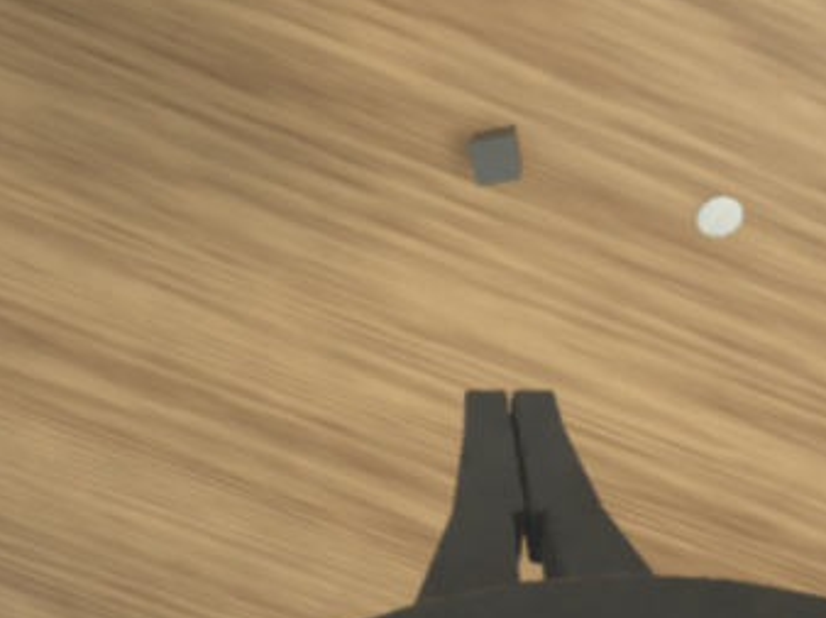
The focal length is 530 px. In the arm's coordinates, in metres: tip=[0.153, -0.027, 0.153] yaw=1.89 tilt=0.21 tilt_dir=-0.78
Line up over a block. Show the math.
Block: pixel (494, 155)
Spot straight below the gripper: (542, 162)
Offset right in the picture ≈ -0.019 m
Offset up in the picture ≈ 0.007 m
Picture right, in the arm's axes = (cos(yaw), sin(yaw)) = (cos(1.89), sin(1.89)) = (-0.314, 0.949)
Picture up, in the arm's axes = (-sin(yaw), cos(yaw)) = (-0.949, -0.314)
Move = offset right * picture right + offset up * picture up = -0.019 * (-0.314, 0.949) + 0.007 * (-0.949, -0.314) = (-0.001, -0.020) m
New position = tip + move = (0.153, -0.027) + (-0.001, -0.020) = (0.152, -0.047) m
Length of the move = sqrt((-0.001)^2 + (-0.020)^2) = 0.02002 m
Lined up to begin with (within 0.02 m)? 0.02002 >= 0.02, so no
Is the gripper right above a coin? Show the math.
Coin: pixel (719, 216)
Spot straight below the gripper: (542, 162)
Offset right in the picture ≈ 0.078 m
Offset up in the picture ≈ -0.018 m
Picture right, in the arm's axes = (cos(yaw), sin(yaw)) = (cos(1.89), sin(1.89)) = (-0.314, 0.949)
Picture up, in the arm's axes = (-sin(yaw), cos(yaw)) = (-0.949, -0.314)
Move = offset right * picture right + offset up * picture up = 0.078 * (-0.314, 0.949) + (-0.018) * (-0.949, -0.314) = (-0.007, 0.080) m
New position = tip + move = (0.153, -0.027) + (-0.007, 0.080) = (0.146, 0.053) m
Length of the move = sqrt((-0.007)^2 + 0.080^2) = 0.080 m
Lined up (within 0.02 m)? 0.080 >= 0.02, so no
